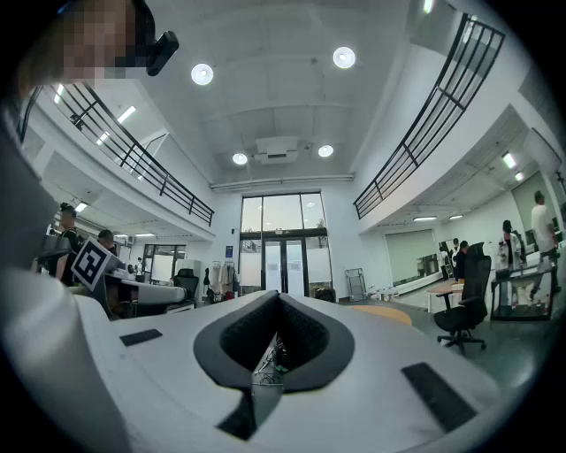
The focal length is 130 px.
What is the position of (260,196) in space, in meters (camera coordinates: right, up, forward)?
(-0.789, 1.195, 5.488)

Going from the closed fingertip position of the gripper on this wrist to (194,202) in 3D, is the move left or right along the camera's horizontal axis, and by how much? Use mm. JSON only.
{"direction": "left", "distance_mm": 2783}

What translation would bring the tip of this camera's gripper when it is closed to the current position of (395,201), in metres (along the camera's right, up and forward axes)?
(2.656, 0.600, 2.336)

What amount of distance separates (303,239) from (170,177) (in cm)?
459.8

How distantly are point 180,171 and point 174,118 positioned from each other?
164.2 centimetres

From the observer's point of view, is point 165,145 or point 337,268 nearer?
point 165,145

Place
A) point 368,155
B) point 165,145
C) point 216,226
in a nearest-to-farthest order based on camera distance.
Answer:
point 165,145 → point 368,155 → point 216,226

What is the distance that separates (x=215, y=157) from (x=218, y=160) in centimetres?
18.5

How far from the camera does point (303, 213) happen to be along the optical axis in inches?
200.73

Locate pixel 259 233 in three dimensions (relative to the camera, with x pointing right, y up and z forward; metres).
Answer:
(-0.738, -0.293, 4.946)

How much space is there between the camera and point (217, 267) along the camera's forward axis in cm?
411.5

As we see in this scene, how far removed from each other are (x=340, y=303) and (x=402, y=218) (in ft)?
11.492

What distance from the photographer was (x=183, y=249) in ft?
16.328

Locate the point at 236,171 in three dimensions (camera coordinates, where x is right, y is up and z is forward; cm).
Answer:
(-189.7, 240.9, 554.6)

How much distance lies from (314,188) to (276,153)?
2193 millimetres

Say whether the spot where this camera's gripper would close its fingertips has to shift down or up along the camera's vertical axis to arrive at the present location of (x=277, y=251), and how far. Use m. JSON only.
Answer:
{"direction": "down", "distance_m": 0.891}

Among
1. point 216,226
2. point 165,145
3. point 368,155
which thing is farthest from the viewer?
point 216,226

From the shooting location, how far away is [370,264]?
3.996m

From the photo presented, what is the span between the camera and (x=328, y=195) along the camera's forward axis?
16.392 ft

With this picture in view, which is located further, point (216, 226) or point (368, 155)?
point (216, 226)

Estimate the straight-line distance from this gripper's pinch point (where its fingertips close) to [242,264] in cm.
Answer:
494.1

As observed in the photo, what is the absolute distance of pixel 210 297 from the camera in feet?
12.415

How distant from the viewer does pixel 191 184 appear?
3.852 meters

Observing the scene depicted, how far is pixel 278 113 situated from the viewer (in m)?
3.489

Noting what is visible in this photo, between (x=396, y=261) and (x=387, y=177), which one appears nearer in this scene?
(x=387, y=177)

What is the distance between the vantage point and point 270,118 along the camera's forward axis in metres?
3.616

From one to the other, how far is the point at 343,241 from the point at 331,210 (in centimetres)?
126.4
